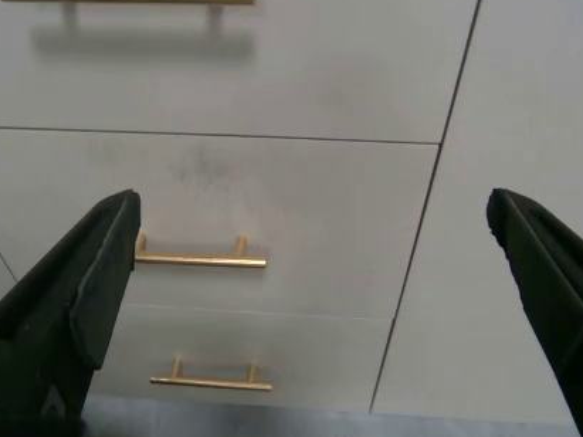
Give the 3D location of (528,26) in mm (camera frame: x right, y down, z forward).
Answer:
(144, -117, 282)

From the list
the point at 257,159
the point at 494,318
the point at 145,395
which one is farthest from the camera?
the point at 145,395

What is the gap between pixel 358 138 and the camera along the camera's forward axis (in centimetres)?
34.3

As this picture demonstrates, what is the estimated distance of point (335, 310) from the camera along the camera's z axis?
501 millimetres

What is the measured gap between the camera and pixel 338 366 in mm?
594

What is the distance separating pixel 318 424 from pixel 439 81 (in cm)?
60.6

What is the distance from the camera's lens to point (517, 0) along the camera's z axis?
0.271 m

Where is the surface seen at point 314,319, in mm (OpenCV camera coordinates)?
(25, 113, 517)

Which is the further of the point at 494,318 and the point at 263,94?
the point at 494,318

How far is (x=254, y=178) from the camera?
14.73 inches

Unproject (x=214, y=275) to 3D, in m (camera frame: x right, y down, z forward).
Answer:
(-0.077, 0.058, 0.468)

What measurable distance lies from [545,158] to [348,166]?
148 mm

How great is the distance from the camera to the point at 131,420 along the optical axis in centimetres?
74.6

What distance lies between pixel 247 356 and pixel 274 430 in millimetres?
224

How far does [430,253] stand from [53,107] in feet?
1.110

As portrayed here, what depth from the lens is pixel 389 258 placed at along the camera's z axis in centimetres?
43.8

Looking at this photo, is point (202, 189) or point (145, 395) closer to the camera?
point (202, 189)

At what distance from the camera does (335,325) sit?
0.525m

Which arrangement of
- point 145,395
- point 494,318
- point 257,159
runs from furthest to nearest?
point 145,395, point 494,318, point 257,159

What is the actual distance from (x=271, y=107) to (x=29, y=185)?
22.5 cm

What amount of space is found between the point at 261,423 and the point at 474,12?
2.197 ft

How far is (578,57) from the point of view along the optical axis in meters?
0.294

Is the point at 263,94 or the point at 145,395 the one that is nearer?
the point at 263,94
